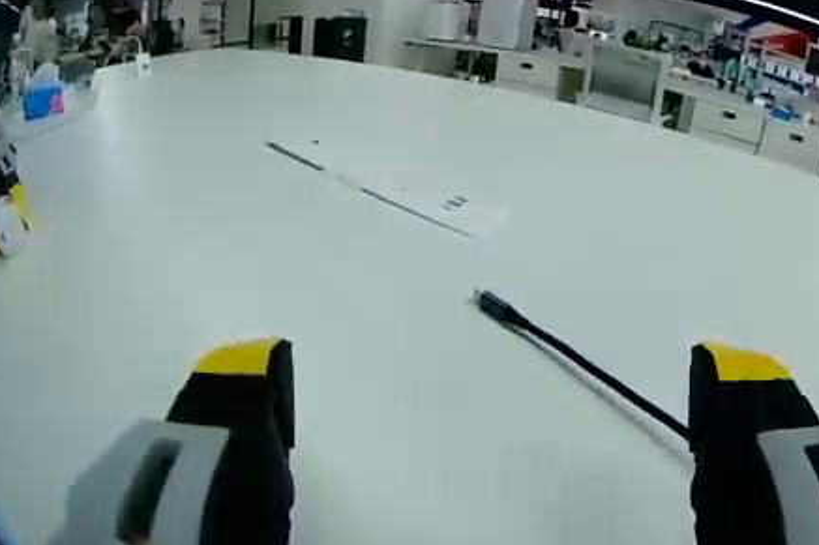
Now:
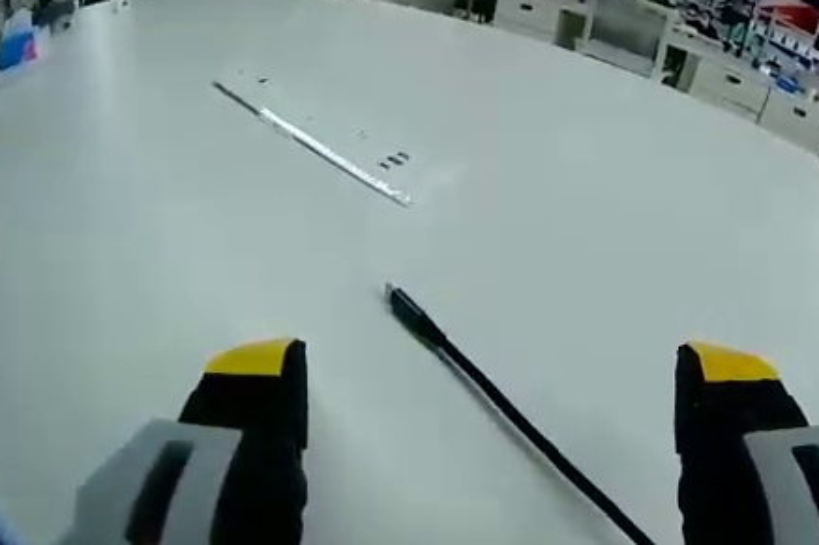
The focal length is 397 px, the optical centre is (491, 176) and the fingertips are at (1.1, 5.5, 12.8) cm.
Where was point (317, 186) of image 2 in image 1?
[384, 227]
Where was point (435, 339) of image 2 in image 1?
[519, 323]
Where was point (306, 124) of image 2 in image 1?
[363, 176]
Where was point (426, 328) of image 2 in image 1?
[510, 316]
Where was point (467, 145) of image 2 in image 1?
[509, 189]
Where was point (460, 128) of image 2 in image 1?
[499, 176]
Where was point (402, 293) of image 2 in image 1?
[489, 293]
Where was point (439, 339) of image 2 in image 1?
[523, 323]
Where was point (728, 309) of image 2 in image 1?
[750, 316]
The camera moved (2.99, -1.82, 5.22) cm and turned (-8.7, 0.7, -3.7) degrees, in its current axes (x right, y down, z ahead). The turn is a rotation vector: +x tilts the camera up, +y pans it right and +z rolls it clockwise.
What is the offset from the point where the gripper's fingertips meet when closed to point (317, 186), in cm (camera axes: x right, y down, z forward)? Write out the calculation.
In image 1: (384, 227)
Lens distortion: too large to triangulate
Estimated depth ~ 22.8 cm
Right of the camera ~ -10.7 cm
Down from the camera ~ 0.6 cm
Offset = (right, down, depth) - fingertips = (-10.7, 0.6, 22.8) - (1.1, 5.5, 12.8) = (-11.8, -4.9, 10.0) cm
Would closing now pinch that exact spot? no
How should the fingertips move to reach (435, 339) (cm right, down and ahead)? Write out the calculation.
In image 1: (519, 323)
Lens distortion: small
With the camera's turn undone = (519, 323) rotated by (8.7, -0.7, 3.7) degrees = (506, 259)
Parallax in y = 259 - 339 = -80 px
Pixels from centre = 259 - 176 = 83 px
Depth = (focal length * move down - pixels from centre * move ahead) / parallax = (397 * (-1.82) - 83 * 5.22) / (-80) = (-722.54 - 433.26) / (-80) = -1155.8 / (-80) = 14.4 cm
Right of the camera ~ -2.2 cm
Down from the camera ~ 6.4 cm
Offset = (right, down, depth) - fingertips = (-2.2, 6.4, 14.4) - (1.1, 5.5, 12.8) = (-3.3, 0.9, 1.6) cm
Would closing now pinch that exact spot? no
